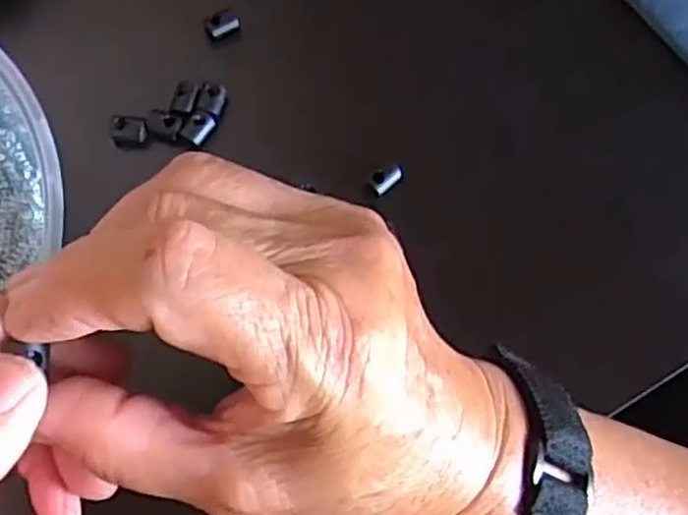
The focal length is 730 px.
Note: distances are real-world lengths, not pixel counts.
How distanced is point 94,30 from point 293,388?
0.830ft

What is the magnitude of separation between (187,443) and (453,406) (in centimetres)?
6.8

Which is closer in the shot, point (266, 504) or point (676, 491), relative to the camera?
point (266, 504)

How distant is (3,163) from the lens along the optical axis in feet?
0.991

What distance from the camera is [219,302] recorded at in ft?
0.445

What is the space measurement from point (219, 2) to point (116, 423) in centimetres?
23.8

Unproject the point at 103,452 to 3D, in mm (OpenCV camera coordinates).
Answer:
(-56, 45, 170)

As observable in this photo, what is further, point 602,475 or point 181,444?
point 602,475

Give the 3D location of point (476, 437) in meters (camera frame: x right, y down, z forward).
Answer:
(0.036, 0.049, 0.198)

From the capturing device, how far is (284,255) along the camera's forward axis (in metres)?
0.155

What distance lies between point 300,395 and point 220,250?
0.034 m

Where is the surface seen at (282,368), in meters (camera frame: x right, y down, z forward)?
(-0.012, 0.022, 0.144)

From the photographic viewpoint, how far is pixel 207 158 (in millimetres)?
179

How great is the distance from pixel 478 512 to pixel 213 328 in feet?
0.352

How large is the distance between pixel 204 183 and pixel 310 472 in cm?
7.0

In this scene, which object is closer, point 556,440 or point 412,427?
point 412,427

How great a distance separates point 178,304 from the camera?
0.440 ft

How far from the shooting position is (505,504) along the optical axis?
20.6 cm

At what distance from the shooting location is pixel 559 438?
8.61 inches

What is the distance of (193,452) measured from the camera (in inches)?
6.64

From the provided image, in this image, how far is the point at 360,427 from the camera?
0.516ft

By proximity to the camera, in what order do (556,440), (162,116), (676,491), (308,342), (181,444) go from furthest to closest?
(162,116)
(676,491)
(556,440)
(181,444)
(308,342)

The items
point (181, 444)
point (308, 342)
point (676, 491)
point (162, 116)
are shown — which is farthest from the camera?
point (162, 116)
